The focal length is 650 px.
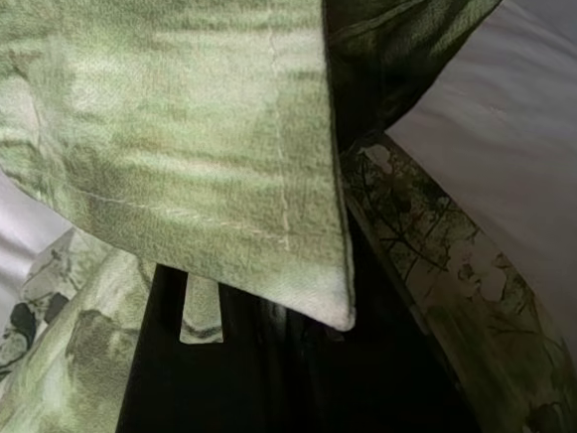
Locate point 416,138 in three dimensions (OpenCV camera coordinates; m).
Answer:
(0.090, -0.058, 0.482)

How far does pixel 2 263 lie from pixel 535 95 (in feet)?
1.42

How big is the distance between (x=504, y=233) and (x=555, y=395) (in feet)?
0.34

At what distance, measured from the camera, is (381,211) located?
425 millimetres

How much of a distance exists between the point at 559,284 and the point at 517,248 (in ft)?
0.12

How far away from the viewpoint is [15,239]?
337 mm

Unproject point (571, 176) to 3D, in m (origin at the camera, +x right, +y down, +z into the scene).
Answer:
(0.206, -0.031, 0.508)

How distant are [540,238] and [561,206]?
0.04 m

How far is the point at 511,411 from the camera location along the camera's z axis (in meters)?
0.39

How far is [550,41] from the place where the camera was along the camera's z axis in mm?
599

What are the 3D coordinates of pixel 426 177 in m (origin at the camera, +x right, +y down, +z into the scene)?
(0.091, -0.028, 0.454)

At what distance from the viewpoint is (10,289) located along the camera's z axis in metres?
0.32

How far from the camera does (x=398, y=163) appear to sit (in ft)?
1.48

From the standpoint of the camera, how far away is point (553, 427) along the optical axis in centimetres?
40.4

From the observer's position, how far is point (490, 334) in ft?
1.35

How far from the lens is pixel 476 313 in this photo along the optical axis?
1.357 ft
